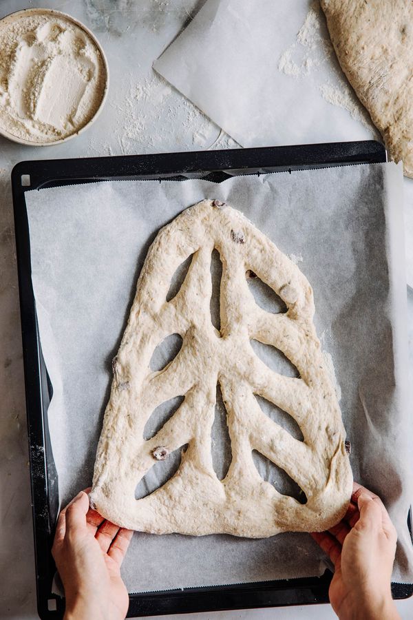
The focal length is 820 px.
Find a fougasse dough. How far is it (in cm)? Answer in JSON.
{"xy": [237, 388], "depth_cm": 80.9}
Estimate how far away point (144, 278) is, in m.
0.814
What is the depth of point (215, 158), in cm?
81.4
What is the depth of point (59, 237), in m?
0.807
